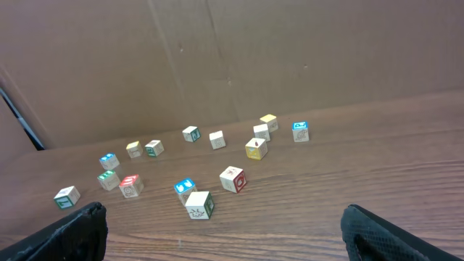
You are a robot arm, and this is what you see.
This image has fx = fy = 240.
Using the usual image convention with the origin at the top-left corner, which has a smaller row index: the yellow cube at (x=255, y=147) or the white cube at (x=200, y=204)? the yellow cube
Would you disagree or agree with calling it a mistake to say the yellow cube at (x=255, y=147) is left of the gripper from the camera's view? agree
